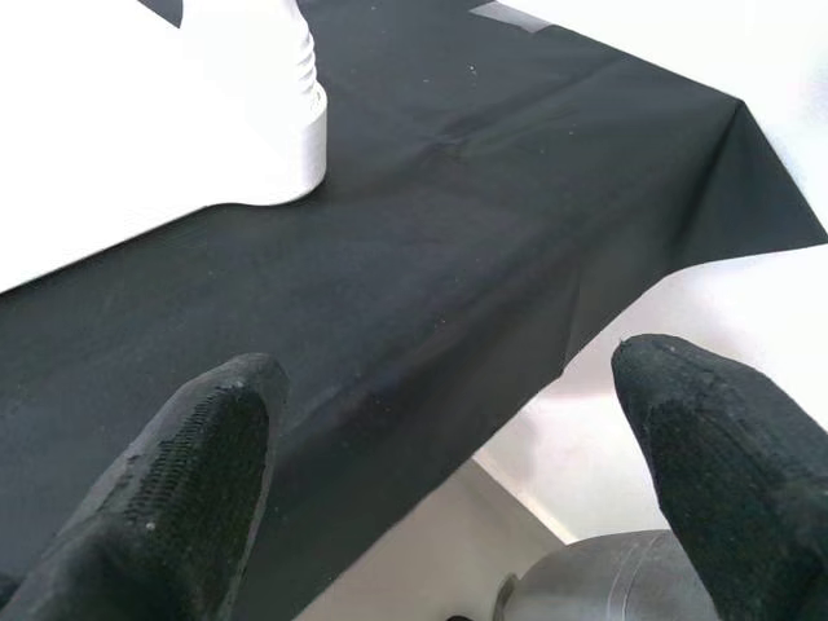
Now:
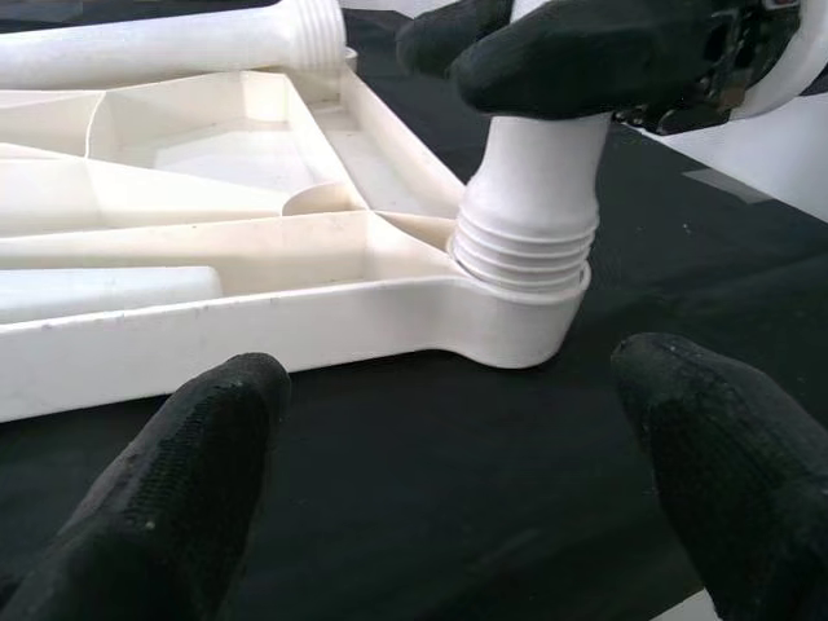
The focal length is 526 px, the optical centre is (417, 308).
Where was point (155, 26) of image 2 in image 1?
out of view
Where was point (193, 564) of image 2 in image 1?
on the gripper
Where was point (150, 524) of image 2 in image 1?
on the gripper
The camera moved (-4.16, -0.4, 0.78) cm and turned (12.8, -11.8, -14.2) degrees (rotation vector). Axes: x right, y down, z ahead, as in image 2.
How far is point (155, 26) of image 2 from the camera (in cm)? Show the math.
Match in image 1: out of view, so can't triangulate
Estimated depth: about 33.7 cm
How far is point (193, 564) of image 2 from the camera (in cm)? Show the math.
Match in image 1: it moves with the camera, so can't triangulate
Estimated depth: about 6.2 cm
